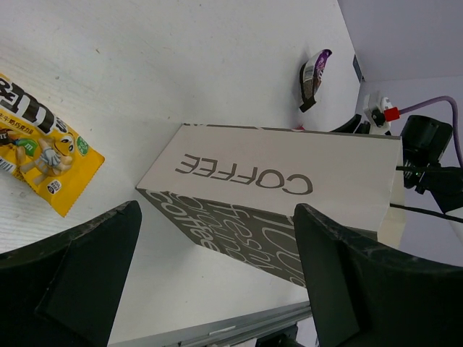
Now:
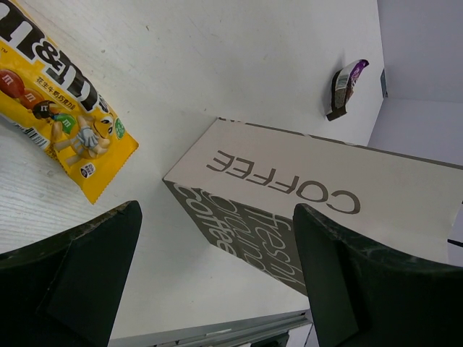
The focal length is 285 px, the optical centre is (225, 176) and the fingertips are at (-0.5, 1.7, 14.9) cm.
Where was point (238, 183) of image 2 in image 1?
[204, 181]
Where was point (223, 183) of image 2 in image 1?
[190, 184]
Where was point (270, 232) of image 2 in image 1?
[236, 222]
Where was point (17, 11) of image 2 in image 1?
out of view
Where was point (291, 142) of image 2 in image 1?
[247, 137]
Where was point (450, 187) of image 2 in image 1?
[386, 157]
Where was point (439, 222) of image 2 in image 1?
[379, 191]
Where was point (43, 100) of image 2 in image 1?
[1, 129]
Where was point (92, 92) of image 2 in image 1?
[48, 115]
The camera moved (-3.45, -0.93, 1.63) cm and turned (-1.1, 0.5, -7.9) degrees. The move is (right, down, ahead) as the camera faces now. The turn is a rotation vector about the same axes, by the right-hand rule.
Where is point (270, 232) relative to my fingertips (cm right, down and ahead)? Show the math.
In image 1: (236, 222)
Lens distortion: small
Corrected for the turn = (236, 222) rotated by (1.1, -0.5, 7.9) degrees = (227, 217)
Shift in x = 227 - 270 = -43 px
Pixels from centre = 227 - 225 = 2 px
Depth = (focal length * move right - pixels from centre * move ahead) / shift = (285 * (-3.45) - 2 * 1.63) / (-43) = (-983.25 - 3.26) / (-43) = -986.51 / (-43) = 22.9 cm
Right of the camera = (x - centre x) * depth / focal length = (270 - 225) * 22.9 / 285 = 3.6 cm
Down from the camera = (y - centre y) * depth / focal length = (232 - 176) * 22.9 / 285 = 4.5 cm
Offset = (right, down, depth) - fingertips = (3.6, 4.5, 22.9) - (-0.5, 1.7, 14.9) = (4.1, 2.8, 8.0) cm
Between the fingers? no
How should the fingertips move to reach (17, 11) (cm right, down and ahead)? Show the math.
In image 1: out of view, so can't triangulate
Estimated depth ≈ 14.8 cm
Right of the camera ≈ -11.0 cm
Down from the camera ≈ -8.6 cm
Offset = (right, down, depth) - fingertips = (-11.0, -8.6, 14.8) - (-0.5, 1.7, 14.9) = (-10.5, -10.3, -0.1) cm
Between the fingers? no
